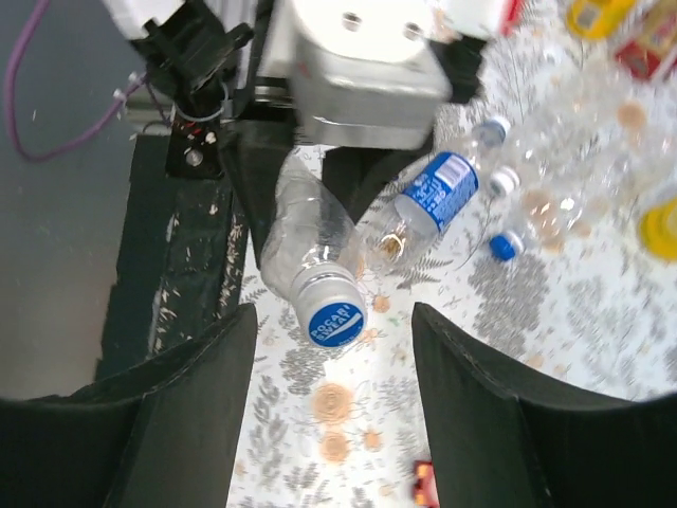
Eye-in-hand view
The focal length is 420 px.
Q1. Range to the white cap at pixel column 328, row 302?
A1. roughly 173 mm

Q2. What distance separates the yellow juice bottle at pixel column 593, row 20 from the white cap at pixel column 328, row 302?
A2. roughly 574 mm

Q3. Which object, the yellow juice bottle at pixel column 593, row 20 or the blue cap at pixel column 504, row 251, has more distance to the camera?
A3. the yellow juice bottle

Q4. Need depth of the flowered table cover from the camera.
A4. roughly 455 mm

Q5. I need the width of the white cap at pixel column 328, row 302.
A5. roughly 29 mm

